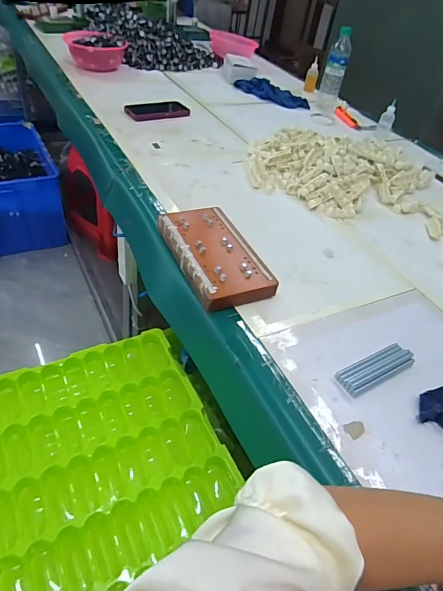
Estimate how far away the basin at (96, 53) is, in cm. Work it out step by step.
Endpoints: (62, 35), (126, 48)
Actual size ≈ 21.3 cm
Apparent size = √((126 − 62)² + (48 − 35)²) = 65 px
Focal length ≈ 400 px
Distance = focal length × actual size / apparent size = 400 × 21.3 / 65 = 131.1 cm
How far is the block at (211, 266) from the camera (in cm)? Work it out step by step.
Endpoints: (190, 210), (246, 304)
Actual size ≈ 17.6 cm
Apparent size = √((246 − 190)² + (304 − 210)²) = 109 px
Distance = focal length × actual size / apparent size = 400 × 17.6 / 109 = 64.6 cm
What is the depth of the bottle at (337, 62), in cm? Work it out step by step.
Endpoints: (348, 26), (327, 95)
Actual size ≈ 23.0 cm
Apparent size = √((348 − 327)² + (95 − 26)²) = 72 px
Distance = focal length × actual size / apparent size = 400 × 23.0 / 72 = 127.8 cm
